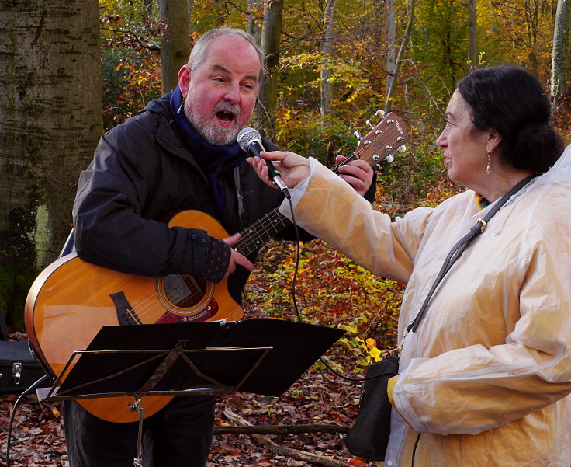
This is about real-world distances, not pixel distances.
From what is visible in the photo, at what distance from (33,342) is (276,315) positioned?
4.65 meters

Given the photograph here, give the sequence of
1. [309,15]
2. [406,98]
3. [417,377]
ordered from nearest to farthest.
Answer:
1. [417,377]
2. [309,15]
3. [406,98]

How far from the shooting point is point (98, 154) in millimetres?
3041

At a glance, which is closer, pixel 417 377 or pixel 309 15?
pixel 417 377

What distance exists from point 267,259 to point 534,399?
7.49m

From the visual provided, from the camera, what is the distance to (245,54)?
10.4 feet

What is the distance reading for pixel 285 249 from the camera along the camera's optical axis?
9805mm

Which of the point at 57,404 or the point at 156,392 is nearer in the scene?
the point at 156,392

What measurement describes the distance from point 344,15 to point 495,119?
87.2 feet

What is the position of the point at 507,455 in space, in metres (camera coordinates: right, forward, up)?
(0.77, 2.31, -0.77)

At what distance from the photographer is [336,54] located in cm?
2175

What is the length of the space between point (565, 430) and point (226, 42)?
2204 mm

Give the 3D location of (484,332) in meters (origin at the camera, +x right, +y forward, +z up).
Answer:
(0.70, 2.35, -0.35)

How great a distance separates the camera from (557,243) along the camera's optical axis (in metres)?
2.29

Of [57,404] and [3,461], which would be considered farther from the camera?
[57,404]

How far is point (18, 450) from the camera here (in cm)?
485

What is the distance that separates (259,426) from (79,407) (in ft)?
7.81

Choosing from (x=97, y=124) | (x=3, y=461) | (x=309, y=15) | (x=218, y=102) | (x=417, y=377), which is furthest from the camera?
(x=309, y=15)

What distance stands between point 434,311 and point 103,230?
55.4 inches

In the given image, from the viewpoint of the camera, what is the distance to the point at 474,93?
254 cm

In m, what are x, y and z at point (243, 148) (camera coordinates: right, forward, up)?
(-0.19, 3.01, 0.39)

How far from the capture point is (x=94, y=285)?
2943 mm

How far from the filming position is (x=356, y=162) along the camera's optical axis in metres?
3.45
